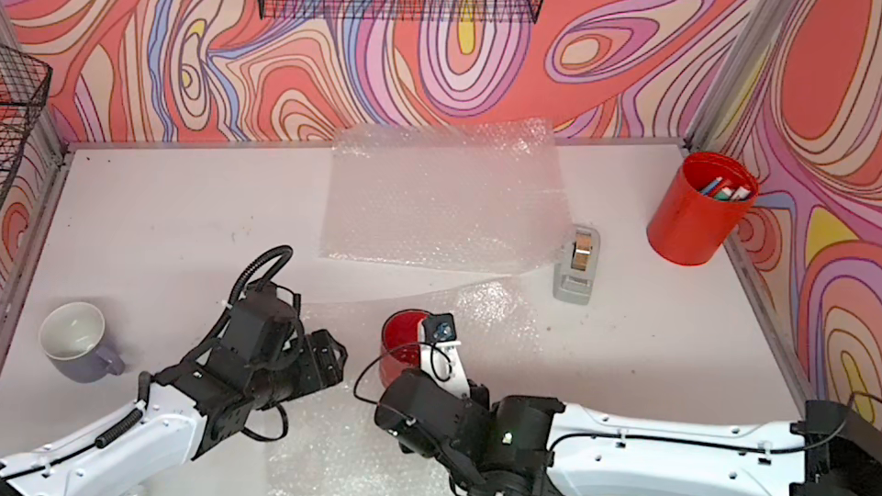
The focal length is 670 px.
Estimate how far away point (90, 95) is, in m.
1.184
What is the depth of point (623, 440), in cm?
51.7
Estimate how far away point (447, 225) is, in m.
1.098
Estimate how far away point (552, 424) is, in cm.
56.1
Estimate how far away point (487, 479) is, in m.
0.572
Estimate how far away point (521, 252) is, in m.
1.072
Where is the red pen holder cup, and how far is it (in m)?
(696, 219), 0.988 m
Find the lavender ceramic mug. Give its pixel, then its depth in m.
(72, 336), 0.979 m
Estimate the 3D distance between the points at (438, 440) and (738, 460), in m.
0.241
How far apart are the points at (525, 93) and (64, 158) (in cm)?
84.2
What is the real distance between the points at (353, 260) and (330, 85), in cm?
32.2
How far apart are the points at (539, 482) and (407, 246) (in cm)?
55.9
